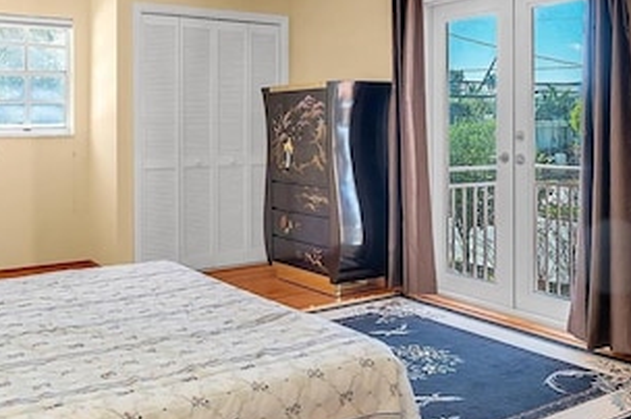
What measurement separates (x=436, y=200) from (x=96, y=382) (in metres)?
3.38

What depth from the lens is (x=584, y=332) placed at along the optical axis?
3900mm

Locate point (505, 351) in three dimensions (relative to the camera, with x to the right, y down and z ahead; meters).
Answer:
(1.00, 0.74, 3.92)

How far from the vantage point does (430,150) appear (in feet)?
16.9

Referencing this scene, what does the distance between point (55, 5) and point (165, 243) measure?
2.15 meters

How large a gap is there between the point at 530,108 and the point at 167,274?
2.33m

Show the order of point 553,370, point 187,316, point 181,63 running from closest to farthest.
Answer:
point 187,316 < point 553,370 < point 181,63

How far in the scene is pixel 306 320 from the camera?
272cm

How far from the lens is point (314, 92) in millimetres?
5447

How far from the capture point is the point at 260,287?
5711mm

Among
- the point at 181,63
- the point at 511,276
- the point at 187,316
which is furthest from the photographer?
the point at 181,63

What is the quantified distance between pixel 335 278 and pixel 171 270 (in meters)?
1.95

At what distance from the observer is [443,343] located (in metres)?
4.09

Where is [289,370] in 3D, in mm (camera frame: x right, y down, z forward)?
(-68, 459, 2224)

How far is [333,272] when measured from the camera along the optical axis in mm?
5335

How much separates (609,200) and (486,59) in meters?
1.39

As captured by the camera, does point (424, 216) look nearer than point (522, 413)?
No

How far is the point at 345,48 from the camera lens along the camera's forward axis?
5846 millimetres

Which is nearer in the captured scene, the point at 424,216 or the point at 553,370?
the point at 553,370

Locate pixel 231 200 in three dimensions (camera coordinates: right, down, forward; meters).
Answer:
(-0.69, -0.09, 6.44)

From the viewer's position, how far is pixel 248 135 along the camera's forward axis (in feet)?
21.2

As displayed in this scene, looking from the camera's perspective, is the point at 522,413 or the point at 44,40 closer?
the point at 522,413

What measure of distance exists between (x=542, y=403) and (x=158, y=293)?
1.67 meters
